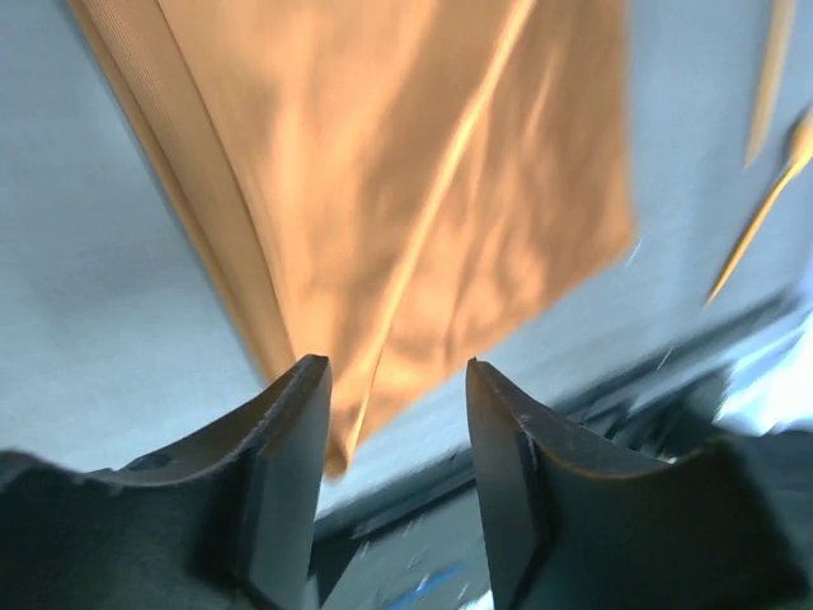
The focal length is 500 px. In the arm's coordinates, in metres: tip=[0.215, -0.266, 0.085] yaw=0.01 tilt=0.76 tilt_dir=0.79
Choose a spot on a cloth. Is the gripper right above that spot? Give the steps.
Cloth: at (394, 177)
Going straight down, the gripper lands at: (296, 298)
Error right in the picture ≈ 0.048 m
Error up in the picture ≈ 0.046 m
Picture right, in the arm's axes = (cos(yaw), sin(yaw)) = (cos(0.01), sin(0.01)) = (1.000, 0.010)
Picture up, in the arm's axes = (-sin(yaw), cos(yaw)) = (-0.010, 1.000)
Move = error right * picture right + error up * picture up = 0.048 * (1.000, 0.010) + 0.046 * (-0.010, 1.000) = (0.048, 0.046) m
New position = tip + move = (0.215, -0.266) + (0.048, 0.046) = (0.263, -0.220) m
Length of the move = sqrt(0.048^2 + 0.046^2) = 0.066 m
Lined up (within 0.02 m)? 0.066 >= 0.02, so no
